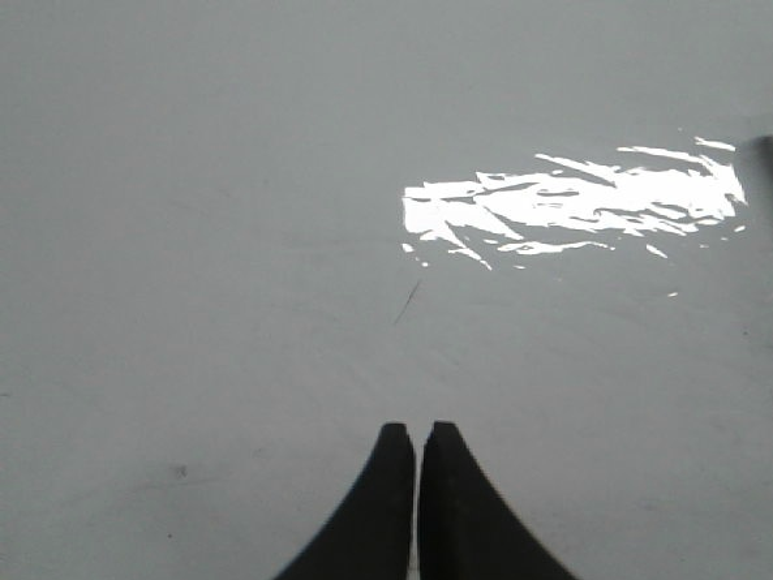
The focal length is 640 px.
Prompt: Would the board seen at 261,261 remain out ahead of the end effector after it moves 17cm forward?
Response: No

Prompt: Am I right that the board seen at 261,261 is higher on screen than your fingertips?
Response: Yes

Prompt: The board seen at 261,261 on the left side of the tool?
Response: Yes

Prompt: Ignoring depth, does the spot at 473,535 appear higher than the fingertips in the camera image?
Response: No

